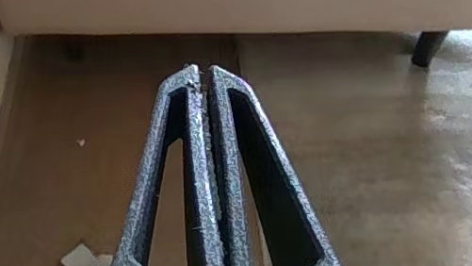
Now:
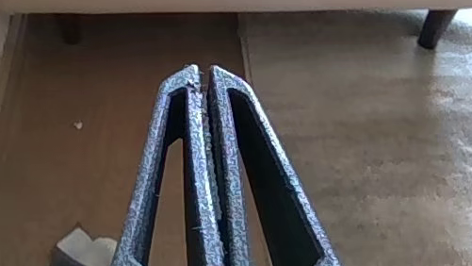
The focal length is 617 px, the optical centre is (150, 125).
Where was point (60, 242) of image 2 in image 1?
[64, 258]
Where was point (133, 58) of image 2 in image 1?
[134, 76]
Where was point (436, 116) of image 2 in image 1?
[429, 134]
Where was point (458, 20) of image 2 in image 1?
[451, 38]
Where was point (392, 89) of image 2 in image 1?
[386, 107]
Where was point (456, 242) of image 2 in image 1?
[446, 259]
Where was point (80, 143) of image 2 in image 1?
[83, 161]
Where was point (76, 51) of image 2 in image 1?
[80, 69]
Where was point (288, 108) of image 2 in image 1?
[285, 126]
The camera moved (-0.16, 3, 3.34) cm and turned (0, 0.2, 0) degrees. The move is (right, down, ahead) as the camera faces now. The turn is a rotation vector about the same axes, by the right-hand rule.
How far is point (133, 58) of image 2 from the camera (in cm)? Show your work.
Match in image 1: (134, 76)
Lens distortion: small
Without the rotation = (134, 76) rotated by (0, -0.2, 0) degrees = (132, 76)
Disparity in y = 76 - 58 = 18 px
Pixels from centre = 76 - 125 = -49 px
Depth = (focal length * move down - pixels from centre * move ahead) / disparity = (617 * 3 - (-49) * 3.34) / 18 = (1851 - (-163.66)) / 18 = 2014.66 / 18 = 111.9 cm
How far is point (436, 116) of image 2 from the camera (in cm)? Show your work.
Match in image 1: (429, 134)
Lens distortion: small
Without the rotation = (429, 134) rotated by (0, -0.2, 0) degrees = (426, 134)
Disparity in y = 134 - 116 = 18 px
Pixels from centre = 134 - 125 = 9 px
Depth = (focal length * move down - pixels from centre * move ahead) / disparity = (617 * 3 - 9 * 3.34) / 18 = (1851 - 30.06) / 18 = 1820.94 / 18 = 101.2 cm
